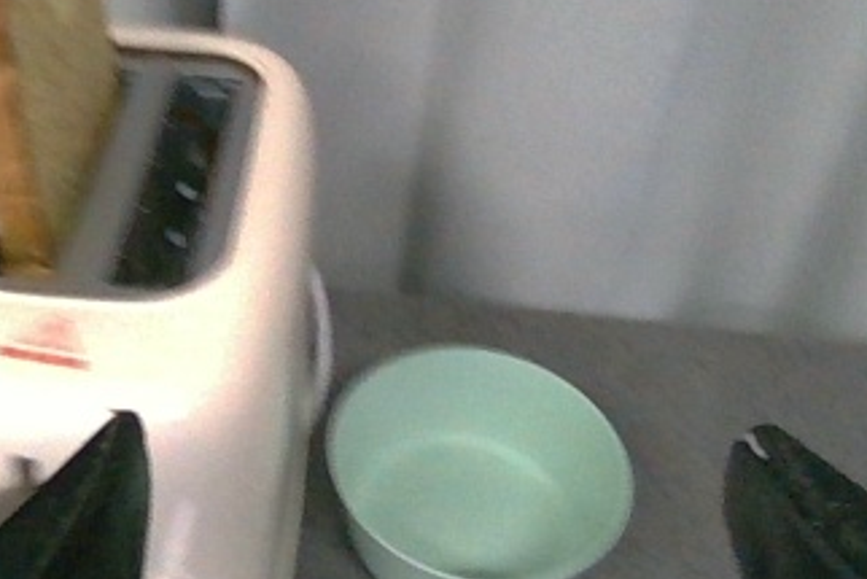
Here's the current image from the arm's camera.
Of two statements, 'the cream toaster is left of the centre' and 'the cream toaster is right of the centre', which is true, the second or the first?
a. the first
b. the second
a
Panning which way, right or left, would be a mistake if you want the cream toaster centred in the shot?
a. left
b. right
b
